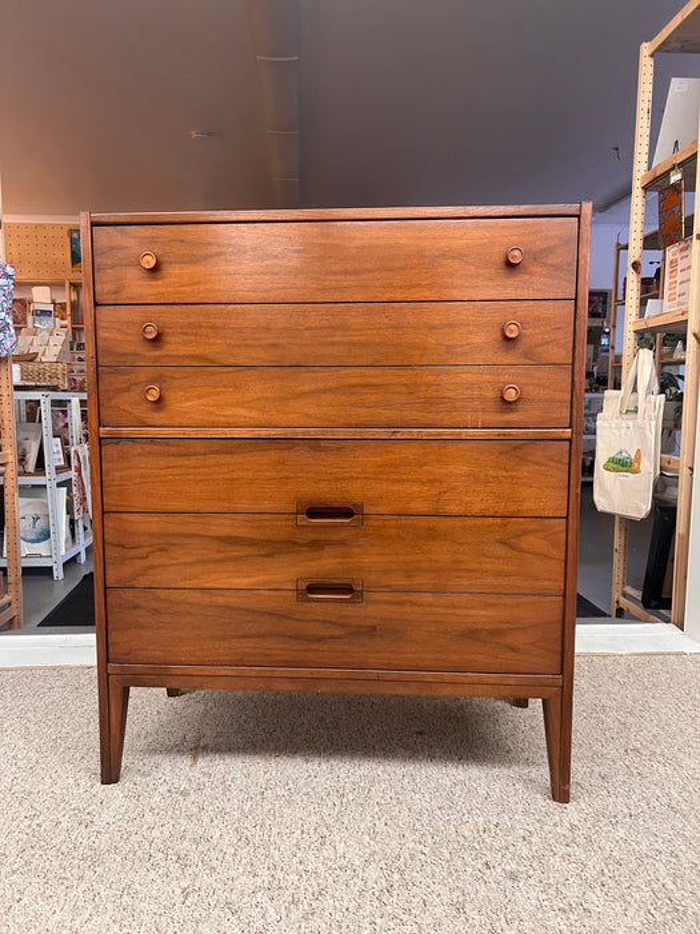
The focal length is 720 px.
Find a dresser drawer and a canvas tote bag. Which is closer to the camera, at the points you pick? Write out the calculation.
Dresser drawer: at (336, 262), depth ≈ 138.9 cm
Canvas tote bag: at (630, 442), depth ≈ 258.7 cm
Depths: 138.9 < 258.7
Closer to the camera: dresser drawer
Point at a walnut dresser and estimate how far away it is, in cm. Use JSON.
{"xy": [339, 452], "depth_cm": 142.6}
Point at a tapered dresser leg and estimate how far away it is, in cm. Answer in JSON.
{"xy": [558, 745], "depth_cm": 142.3}
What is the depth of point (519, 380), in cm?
138.7
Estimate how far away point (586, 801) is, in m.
1.437
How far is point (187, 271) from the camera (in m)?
1.406
